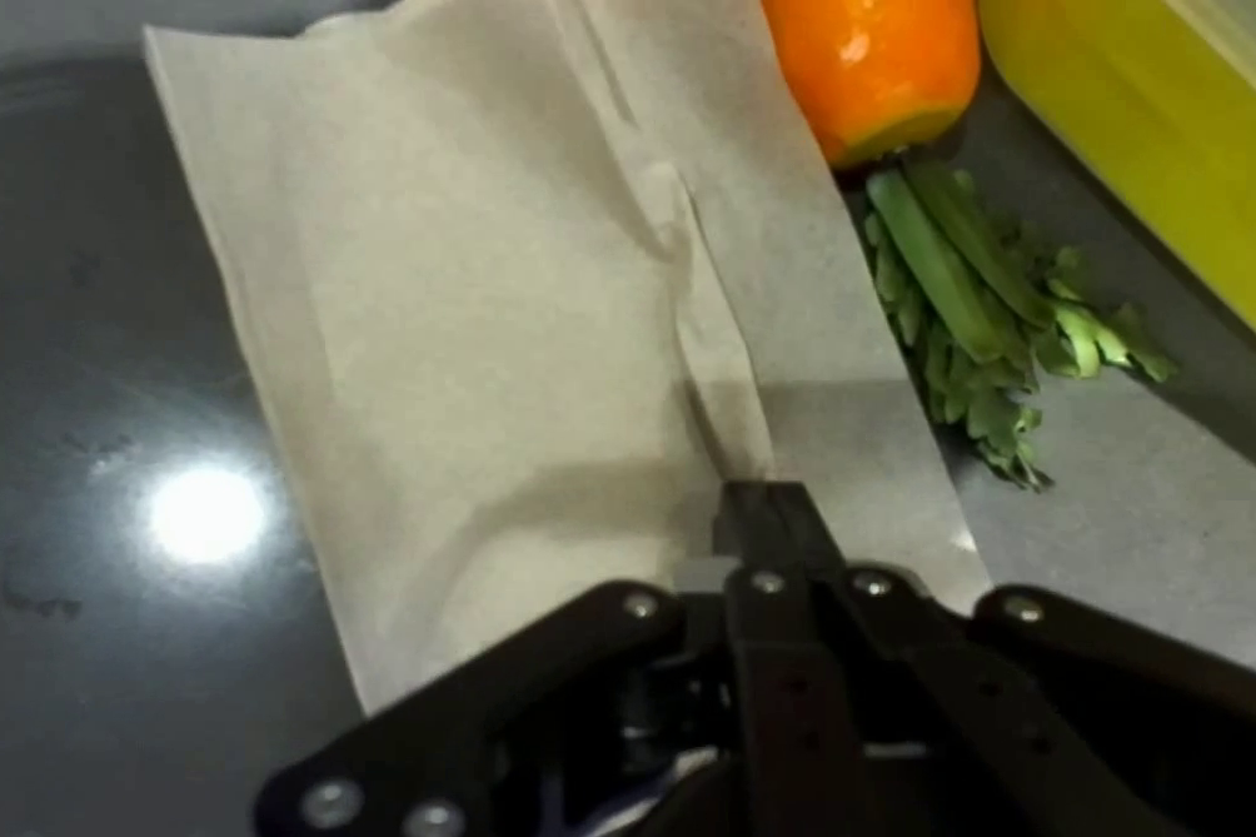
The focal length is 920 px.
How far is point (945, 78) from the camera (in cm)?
16.2
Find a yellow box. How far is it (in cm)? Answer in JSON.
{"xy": [1194, 188], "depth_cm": 16.6}
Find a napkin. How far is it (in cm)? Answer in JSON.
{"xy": [479, 287], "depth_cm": 18.1}
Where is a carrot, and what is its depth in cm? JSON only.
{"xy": [873, 68], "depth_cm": 15.9}
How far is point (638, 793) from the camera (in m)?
0.121
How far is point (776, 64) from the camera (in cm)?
16.7
